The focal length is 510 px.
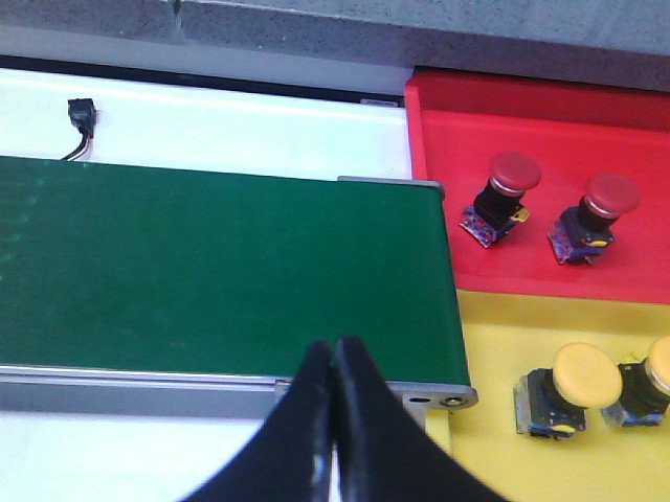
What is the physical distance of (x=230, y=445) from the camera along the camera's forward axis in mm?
324

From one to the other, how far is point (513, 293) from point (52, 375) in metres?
0.294

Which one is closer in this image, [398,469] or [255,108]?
[398,469]

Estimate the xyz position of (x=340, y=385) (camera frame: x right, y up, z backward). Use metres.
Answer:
(0.002, -0.026, -0.091)

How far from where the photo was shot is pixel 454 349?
300mm

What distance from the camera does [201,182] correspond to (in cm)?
35.2

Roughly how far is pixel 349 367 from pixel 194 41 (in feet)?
1.479

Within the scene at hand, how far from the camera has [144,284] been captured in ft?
0.995

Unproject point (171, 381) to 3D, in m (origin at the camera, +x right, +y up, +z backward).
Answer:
(-0.086, -0.077, -0.279)

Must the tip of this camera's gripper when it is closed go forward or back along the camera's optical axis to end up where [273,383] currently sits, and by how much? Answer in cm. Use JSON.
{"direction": "forward", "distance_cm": 16.4}

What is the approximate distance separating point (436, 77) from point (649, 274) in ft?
0.831

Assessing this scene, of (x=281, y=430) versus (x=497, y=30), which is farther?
(x=497, y=30)

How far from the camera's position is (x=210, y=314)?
297 mm

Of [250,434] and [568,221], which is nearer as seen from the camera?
[250,434]

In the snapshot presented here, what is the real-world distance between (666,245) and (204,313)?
0.392 m

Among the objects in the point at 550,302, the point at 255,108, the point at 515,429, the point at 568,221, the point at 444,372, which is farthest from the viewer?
the point at 255,108

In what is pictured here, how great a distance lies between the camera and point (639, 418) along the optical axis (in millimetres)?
329

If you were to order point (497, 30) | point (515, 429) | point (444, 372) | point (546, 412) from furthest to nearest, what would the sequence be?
point (497, 30)
point (515, 429)
point (546, 412)
point (444, 372)

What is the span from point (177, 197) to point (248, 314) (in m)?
0.099

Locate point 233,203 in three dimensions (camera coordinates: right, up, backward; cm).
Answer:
(-6.6, 2.4, -34.4)

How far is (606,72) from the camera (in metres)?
0.476

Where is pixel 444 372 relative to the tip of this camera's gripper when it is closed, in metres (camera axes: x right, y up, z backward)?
(0.060, -0.043, -0.174)

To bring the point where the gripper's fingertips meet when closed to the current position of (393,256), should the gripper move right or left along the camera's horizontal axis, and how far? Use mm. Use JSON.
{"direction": "right", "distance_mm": 37}

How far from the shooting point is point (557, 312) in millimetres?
378

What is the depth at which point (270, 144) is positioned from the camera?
18.95 inches

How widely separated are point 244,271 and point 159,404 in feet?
0.302

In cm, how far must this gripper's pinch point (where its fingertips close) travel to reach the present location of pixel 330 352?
1.4
